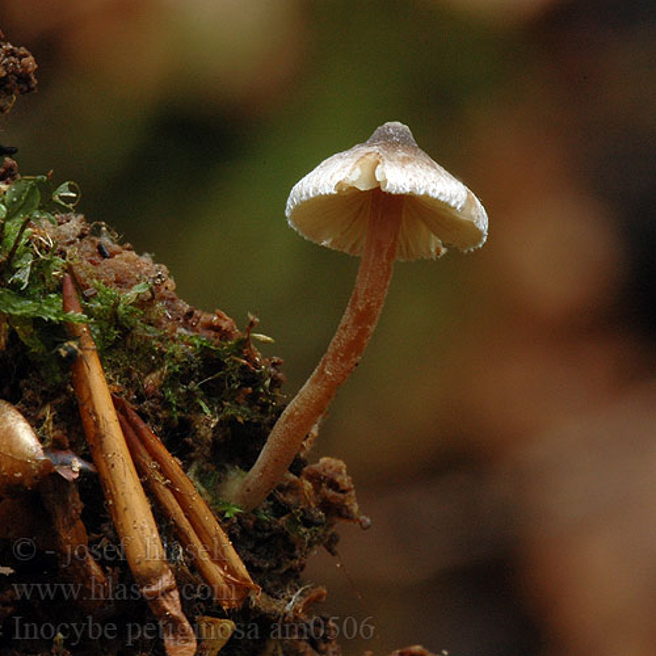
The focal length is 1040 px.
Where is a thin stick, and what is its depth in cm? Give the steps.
Position in the image: (193, 507)
Opposite edges: (117, 396), (246, 596)
Size in pixels = sqrt((246 - 117)^2 + (596 - 396)^2) = 238 px
Actual size ≈ 1.4 cm
Depth = focal length * actual size / size in pixels = 1040 * 1.4 / 238 = 6.1 cm
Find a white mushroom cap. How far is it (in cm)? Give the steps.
Position in the image: (394, 175)
Opposite edges: (291, 190), (483, 209)
Size in pixels = sqrt((483 - 291)^2 + (209 - 190)^2) = 193 px
Actual size ≈ 1.2 cm
Depth = focal length * actual size / size in pixels = 1040 * 1.2 / 193 = 6.5 cm
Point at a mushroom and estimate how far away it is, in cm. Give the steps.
Position in the image: (381, 232)
Opposite edges: (249, 508), (415, 143)
Size in pixels = sqrt((415 - 249)^2 + (508 - 143)^2) = 401 px
Actual size ≈ 2.6 cm
Depth = focal length * actual size / size in pixels = 1040 * 2.6 / 401 = 6.7 cm
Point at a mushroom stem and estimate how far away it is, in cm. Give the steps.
Position in the image: (333, 356)
Opposite edges: (252, 508), (402, 196)
Size in pixels = sqrt((402 - 252)^2 + (508 - 196)^2) = 346 px
Actual size ≈ 2.3 cm
Depth = focal length * actual size / size in pixels = 1040 * 2.3 / 346 = 6.9 cm
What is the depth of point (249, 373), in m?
0.07
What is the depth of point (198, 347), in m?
0.07
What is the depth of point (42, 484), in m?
0.06
